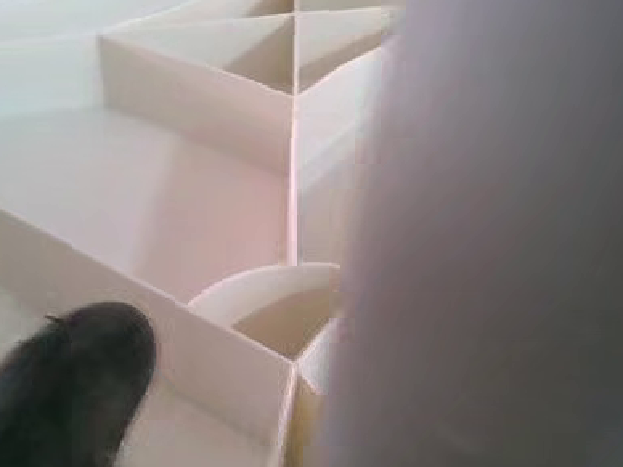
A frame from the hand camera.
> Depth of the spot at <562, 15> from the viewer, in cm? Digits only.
9.1
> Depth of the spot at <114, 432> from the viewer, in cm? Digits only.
8.4
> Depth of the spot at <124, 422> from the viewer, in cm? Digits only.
8.9
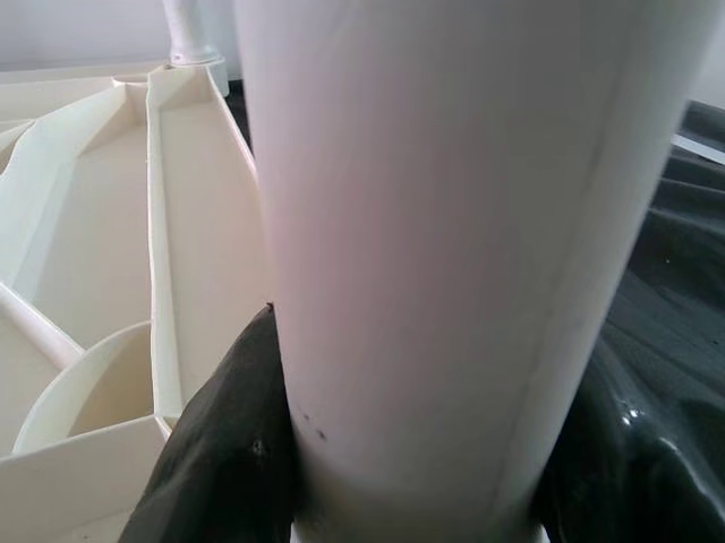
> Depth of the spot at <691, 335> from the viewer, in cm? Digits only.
23.1
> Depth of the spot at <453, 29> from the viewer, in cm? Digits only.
4.2
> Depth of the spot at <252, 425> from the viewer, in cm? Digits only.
5.7
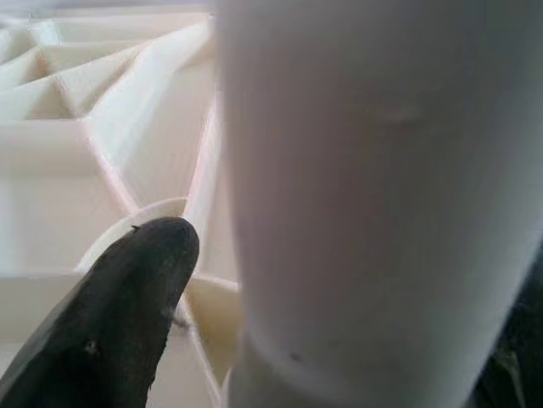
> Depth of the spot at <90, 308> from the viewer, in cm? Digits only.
6.3
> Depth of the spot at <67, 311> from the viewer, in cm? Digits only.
6.3
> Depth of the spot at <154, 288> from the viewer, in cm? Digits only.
7.5
